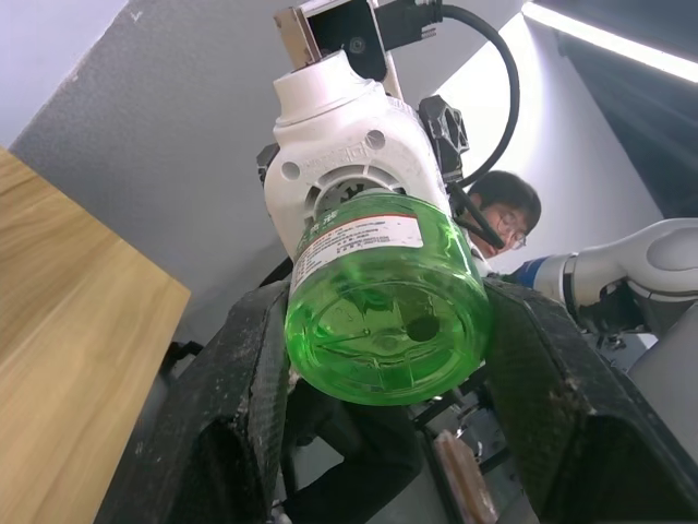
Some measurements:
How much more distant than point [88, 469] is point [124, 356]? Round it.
Relative to the camera, point [124, 356] is deeper than point [88, 469] by 10cm.
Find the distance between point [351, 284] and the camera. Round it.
From where the picture was taken, point [351, 284] is about 8cm away.
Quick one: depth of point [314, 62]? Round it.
From the viewpoint of this photo, point [314, 62] is 12cm away.
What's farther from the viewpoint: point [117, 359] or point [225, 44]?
Depth comparison of point [117, 359] and point [225, 44]: the farther is point [225, 44].
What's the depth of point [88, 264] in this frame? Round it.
In camera coordinates, point [88, 264] has a depth of 43cm.
